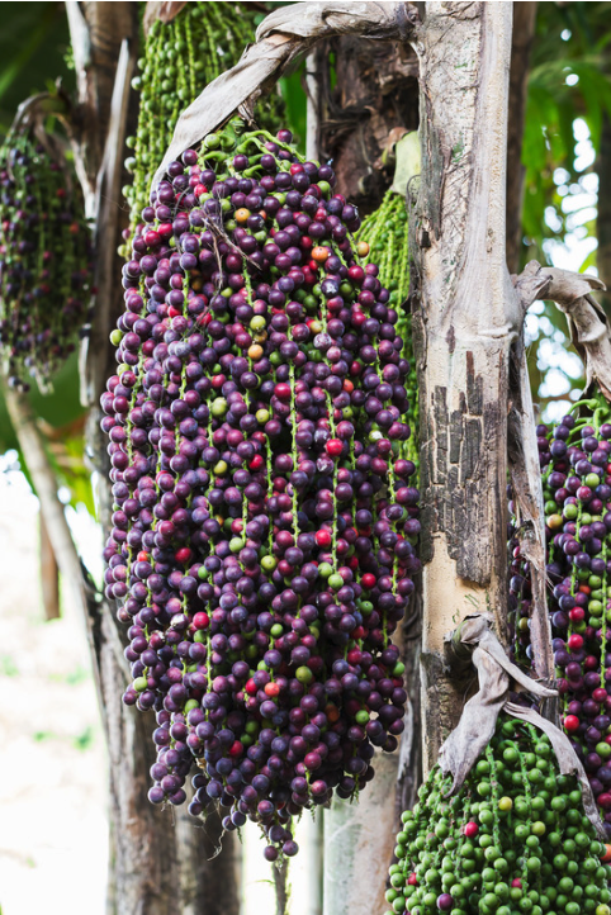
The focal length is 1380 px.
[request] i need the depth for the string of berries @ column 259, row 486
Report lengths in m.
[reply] 1.23
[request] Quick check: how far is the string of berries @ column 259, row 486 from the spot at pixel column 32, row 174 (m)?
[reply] 0.83
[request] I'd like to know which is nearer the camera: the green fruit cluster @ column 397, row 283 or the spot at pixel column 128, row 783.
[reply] green fruit cluster @ column 397, row 283
